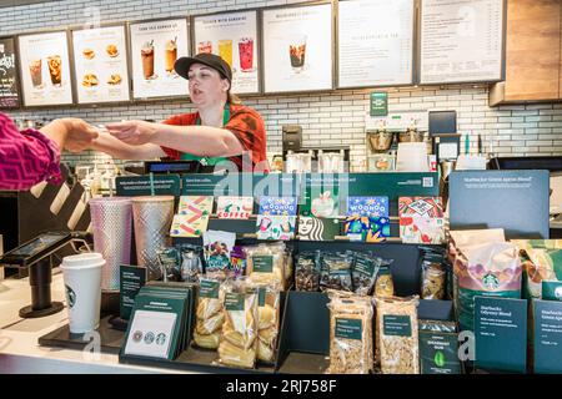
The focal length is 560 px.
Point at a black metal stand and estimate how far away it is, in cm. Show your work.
Location: (41, 292)
Opposite edges: (40, 316), (41, 259)
Size in the image = √((41 − 40)² + (316 − 259)²) = 57 px
Actual size ≈ 13.8 cm
Depth = focal length × actual size / size in the image = 560 × 13.8 / 57 = 135.6 cm
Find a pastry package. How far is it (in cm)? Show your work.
Location: (239, 327)
Opposite edges: (236, 367), (241, 279)
Size in the image = √((241 − 236)² + (367 − 279)²) = 88 px
Actual size ≈ 17.2 cm
Depth = focal length × actual size / size in the image = 560 × 17.2 / 88 = 109.5 cm
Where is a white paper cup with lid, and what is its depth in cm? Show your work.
Location: (83, 291)
Opposite edges: (83, 253), (83, 333)
Size in the image = 333 − 253 = 80 px
Actual size ≈ 17.5 cm
Depth = focal length × actual size / size in the image = 560 × 17.5 / 80 = 122.5 cm
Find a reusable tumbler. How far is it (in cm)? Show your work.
Location: (111, 236)
Opposite edges: (111, 197), (113, 289)
Size in the image = √((113 − 111)² + (289 − 197)²) = 92 px
Actual size ≈ 21.5 cm
Depth = focal length × actual size / size in the image = 560 × 21.5 / 92 = 130.9 cm
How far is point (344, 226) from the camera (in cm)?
123.7
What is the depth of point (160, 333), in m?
1.14
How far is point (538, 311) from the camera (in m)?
1.04
